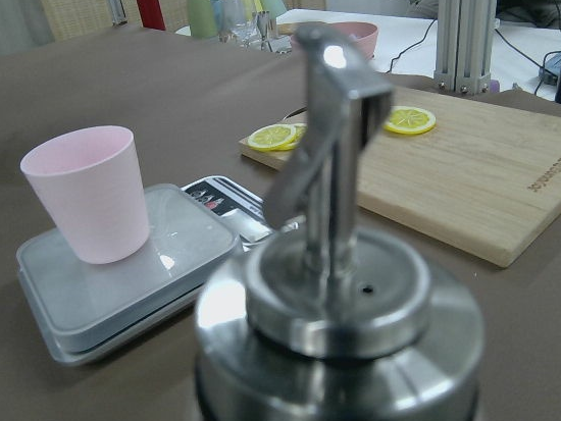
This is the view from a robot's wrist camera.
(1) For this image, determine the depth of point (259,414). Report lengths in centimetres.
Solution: 11.9 centimetres.
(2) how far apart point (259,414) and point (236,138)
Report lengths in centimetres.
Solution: 51.4 centimetres.
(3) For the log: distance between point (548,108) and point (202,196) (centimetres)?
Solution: 40.4 centimetres.
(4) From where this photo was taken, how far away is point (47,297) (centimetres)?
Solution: 33.0 centimetres.
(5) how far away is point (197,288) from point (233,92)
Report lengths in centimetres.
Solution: 49.0 centimetres.
